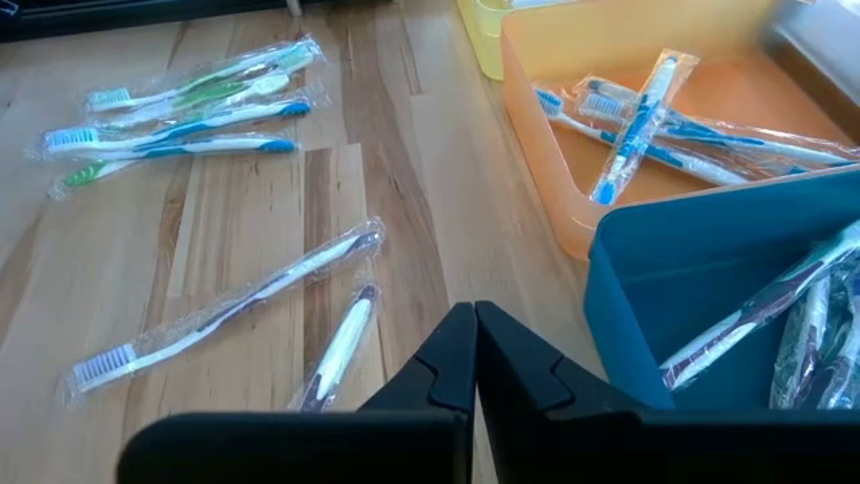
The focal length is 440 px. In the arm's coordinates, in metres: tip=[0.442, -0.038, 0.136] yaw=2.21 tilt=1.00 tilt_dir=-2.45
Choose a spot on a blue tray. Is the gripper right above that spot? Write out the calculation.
Blue tray: at (688, 253)
Where the gripper would land: (480, 440)
Error right in the picture ≈ 0.125 m
Error up in the picture ≈ 0.095 m
Picture right, in the arm's axes = (cos(yaw), sin(yaw)) = (cos(2.21), sin(2.21)) = (-0.597, 0.803)
Picture up, in the arm's axes = (-sin(yaw), cos(yaw)) = (-0.803, -0.597)
Move = error right × picture right + error up × picture up = 0.125 × (-0.597, 0.803) + 0.095 × (-0.803, -0.597) = (-0.151, 0.044) m
Target = tip + move = (0.442, -0.038) + (-0.151, 0.044) = (0.291, 0.006) m
Distance to move = √((-0.151)² + 0.044²) = 0.157 m
Lined up (within 0.02 m)? 0.157 ≥ 0.02, so no
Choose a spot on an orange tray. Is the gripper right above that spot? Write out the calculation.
Orange tray: at (605, 38)
Where the gripper would land: (480, 440)
Error right in the picture ≈ 0.113 m
Error up in the picture ≈ 0.282 m
Picture right, in the arm's axes = (cos(yaw), sin(yaw)) = (cos(2.21), sin(2.21)) = (-0.597, 0.803)
Picture up, in the arm's axes = (-sin(yaw), cos(yaw)) = (-0.803, -0.597)
Move = error right × picture right + error up × picture up = 0.113 × (-0.597, 0.803) + 0.282 × (-0.803, -0.597) = (-0.294, -0.078) m
Target = tip + move = (0.442, -0.038) + (-0.294, -0.078) = (0.148, -0.116) m
Distance to move = √((-0.294)² + (-0.078)²) = 0.304 m
Lined up (within 0.02 m)? 0.304 ≥ 0.02, so no
